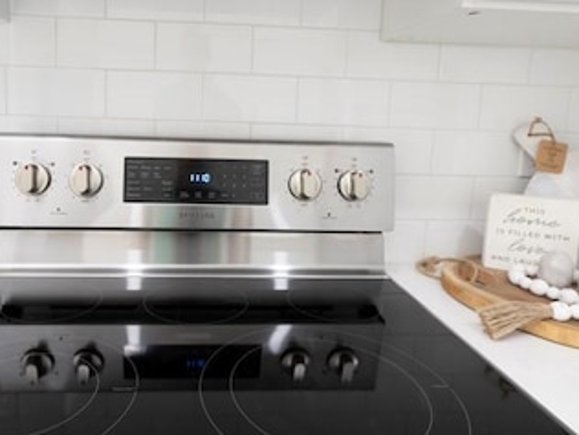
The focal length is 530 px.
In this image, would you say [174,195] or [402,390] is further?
[174,195]

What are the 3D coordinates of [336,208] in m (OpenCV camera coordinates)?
(0.08, -0.02, 1.04)

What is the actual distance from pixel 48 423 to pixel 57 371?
4.4 inches

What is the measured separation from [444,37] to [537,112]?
0.93 ft

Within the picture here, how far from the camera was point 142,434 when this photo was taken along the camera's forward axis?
20.1 inches

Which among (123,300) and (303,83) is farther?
(303,83)

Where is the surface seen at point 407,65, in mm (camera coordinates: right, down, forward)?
(240, -321, 1128)

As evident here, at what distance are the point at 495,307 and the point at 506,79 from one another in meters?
0.56

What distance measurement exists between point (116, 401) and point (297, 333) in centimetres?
30

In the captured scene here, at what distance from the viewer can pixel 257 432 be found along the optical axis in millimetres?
536

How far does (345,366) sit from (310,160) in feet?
1.43

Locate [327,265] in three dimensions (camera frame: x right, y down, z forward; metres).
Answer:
(0.07, 0.09, 1.05)

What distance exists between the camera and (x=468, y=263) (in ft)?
3.53

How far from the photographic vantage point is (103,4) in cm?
98

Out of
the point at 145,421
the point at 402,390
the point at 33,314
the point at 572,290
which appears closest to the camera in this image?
the point at 145,421

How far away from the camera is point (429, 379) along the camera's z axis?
690mm

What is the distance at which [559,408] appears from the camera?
25.3 inches

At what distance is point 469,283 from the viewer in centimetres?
100

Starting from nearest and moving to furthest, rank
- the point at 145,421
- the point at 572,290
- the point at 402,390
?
the point at 145,421 < the point at 402,390 < the point at 572,290

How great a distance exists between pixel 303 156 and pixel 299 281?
0.78 feet

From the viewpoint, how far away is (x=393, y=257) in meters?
1.20

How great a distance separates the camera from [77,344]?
696 mm

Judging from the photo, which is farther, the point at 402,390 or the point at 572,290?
the point at 572,290
